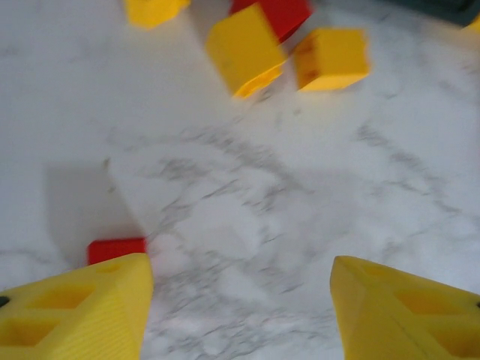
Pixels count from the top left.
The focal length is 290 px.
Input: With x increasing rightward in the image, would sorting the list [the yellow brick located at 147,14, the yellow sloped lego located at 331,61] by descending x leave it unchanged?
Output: No.
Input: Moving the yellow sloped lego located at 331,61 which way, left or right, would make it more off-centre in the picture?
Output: Right.
